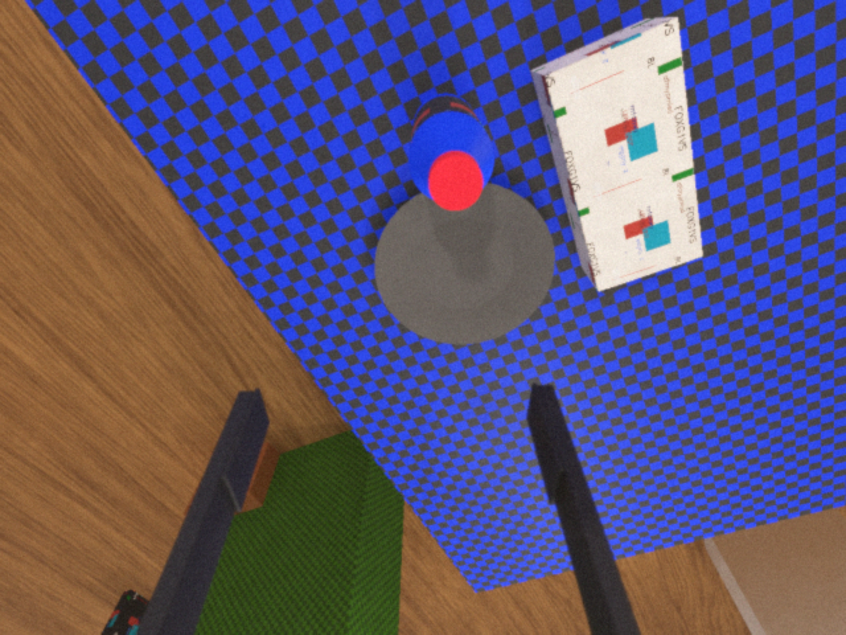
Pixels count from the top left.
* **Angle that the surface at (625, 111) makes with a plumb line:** 90 deg
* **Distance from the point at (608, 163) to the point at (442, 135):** 16.0cm
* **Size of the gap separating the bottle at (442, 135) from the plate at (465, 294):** 1.4cm
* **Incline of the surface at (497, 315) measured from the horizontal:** 17 deg
